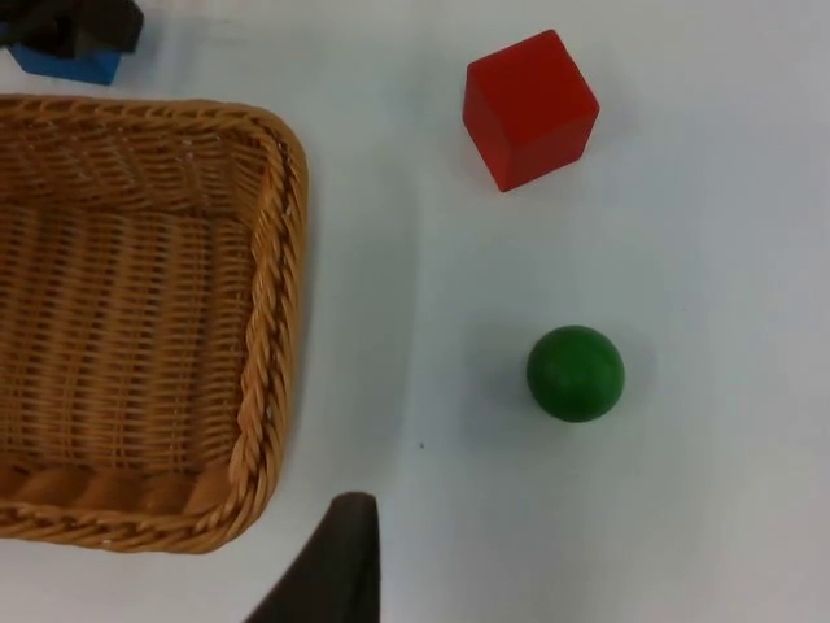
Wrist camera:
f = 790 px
object width the green ball: 4 cm.
the red cube z-depth: 38 cm.
